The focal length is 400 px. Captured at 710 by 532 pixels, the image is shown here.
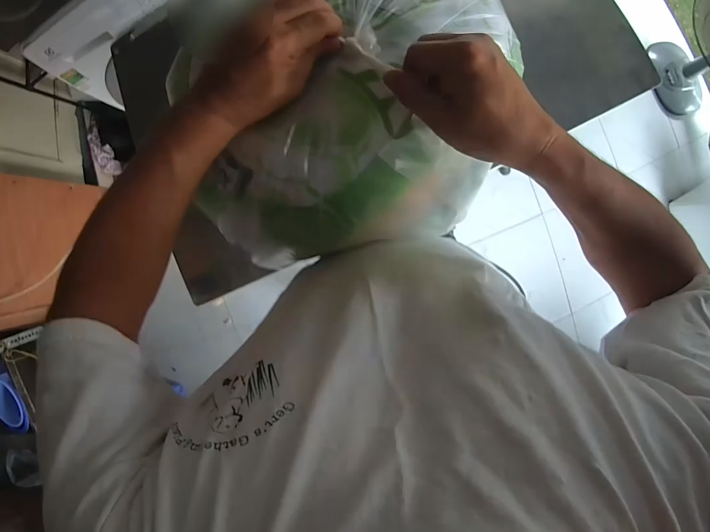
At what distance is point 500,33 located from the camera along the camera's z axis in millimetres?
318

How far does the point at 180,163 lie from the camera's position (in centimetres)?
28.2

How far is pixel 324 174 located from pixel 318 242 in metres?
0.064

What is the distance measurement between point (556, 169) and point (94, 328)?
35.7 cm

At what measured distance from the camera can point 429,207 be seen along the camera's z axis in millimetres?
363

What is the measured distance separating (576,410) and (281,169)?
272 millimetres

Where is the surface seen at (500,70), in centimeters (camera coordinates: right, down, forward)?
(9.7, -12.4, 22.6)

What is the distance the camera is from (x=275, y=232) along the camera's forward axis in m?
0.352

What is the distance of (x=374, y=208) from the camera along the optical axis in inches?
13.19

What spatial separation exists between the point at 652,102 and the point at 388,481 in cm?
177.3

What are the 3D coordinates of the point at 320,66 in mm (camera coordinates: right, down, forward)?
(-28, -166, 303)

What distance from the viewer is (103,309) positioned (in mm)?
273

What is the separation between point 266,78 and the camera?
0.267 metres

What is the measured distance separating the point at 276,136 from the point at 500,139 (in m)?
0.176

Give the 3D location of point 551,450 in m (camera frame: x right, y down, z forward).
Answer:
(0.094, 0.092, 0.162)

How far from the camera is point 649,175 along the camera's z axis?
1.240m

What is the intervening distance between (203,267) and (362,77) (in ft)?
1.499

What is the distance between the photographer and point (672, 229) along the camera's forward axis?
0.253 metres
